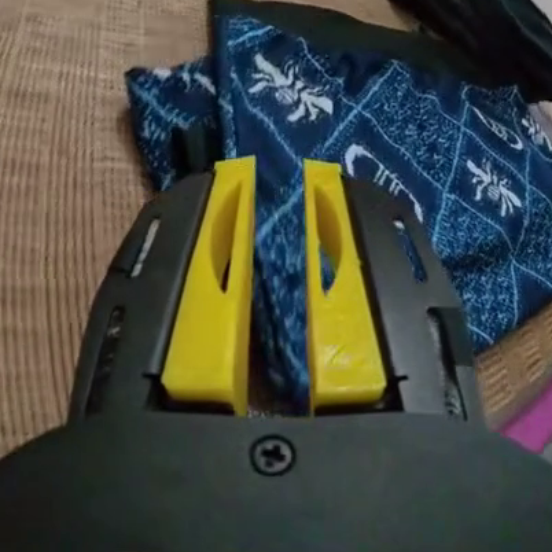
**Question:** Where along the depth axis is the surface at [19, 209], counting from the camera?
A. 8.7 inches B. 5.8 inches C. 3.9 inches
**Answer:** A

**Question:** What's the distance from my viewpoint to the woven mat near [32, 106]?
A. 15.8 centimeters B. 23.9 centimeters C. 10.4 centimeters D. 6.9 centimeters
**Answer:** B

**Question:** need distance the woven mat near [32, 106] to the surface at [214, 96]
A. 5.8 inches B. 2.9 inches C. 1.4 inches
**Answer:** A

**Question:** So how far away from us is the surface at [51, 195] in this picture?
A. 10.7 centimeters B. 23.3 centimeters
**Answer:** B

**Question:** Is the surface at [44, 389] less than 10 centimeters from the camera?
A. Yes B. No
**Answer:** B

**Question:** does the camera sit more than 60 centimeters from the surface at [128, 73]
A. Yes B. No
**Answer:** B

